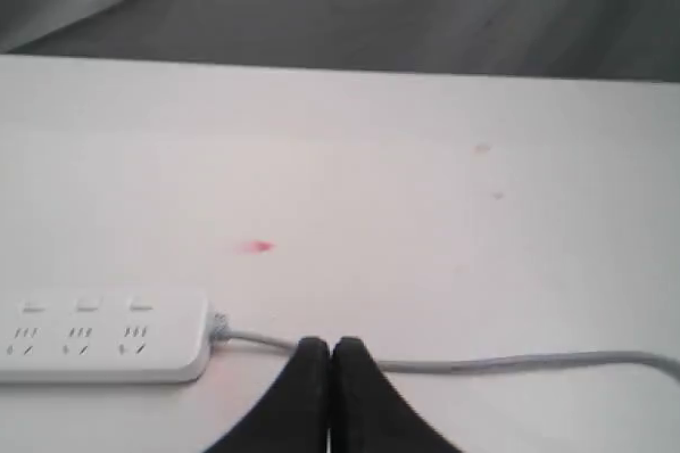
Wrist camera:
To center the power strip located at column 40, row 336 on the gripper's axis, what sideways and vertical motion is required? left by 8.1 in / down by 5.1 in
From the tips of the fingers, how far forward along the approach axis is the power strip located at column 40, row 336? roughly 10.5 in
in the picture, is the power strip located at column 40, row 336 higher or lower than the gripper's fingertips higher
